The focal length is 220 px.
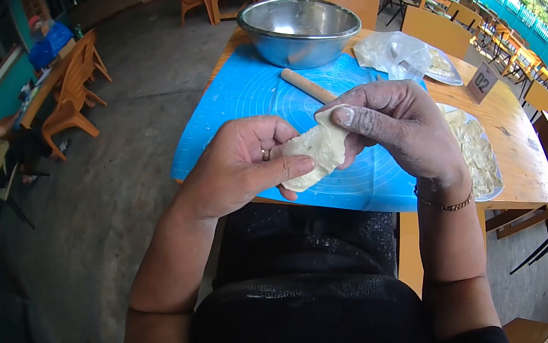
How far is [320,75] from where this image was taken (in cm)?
44.8

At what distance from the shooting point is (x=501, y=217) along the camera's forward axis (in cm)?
70.6

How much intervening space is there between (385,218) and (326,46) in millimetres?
421

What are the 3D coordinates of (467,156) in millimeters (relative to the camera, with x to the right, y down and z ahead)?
(405, -40, 337)

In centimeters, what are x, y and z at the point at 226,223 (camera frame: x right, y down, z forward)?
(-11.6, 12.3, 51.5)

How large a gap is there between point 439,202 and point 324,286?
160mm

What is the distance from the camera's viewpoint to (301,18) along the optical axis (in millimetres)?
521

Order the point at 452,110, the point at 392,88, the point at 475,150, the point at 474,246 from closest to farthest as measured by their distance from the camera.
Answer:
the point at 392,88 → the point at 474,246 → the point at 475,150 → the point at 452,110

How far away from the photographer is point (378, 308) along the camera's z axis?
7.43 inches

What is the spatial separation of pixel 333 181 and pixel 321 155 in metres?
0.158

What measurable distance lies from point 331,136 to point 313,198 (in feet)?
0.542

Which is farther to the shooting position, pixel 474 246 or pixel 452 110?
pixel 452 110

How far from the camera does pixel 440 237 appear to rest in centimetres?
18.7

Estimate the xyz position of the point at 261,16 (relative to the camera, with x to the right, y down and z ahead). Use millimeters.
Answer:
(-43, -405, 480)

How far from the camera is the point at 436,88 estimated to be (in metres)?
0.448

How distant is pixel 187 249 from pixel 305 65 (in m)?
0.424

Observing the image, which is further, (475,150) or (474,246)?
(475,150)

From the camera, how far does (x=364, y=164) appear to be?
0.342m

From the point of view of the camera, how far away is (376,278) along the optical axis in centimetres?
23.4

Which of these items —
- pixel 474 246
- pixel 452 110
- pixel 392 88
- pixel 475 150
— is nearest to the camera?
pixel 392 88

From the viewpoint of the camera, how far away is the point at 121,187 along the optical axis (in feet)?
4.037

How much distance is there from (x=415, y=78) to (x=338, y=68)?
0.189m

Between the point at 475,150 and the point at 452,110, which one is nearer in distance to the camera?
the point at 475,150
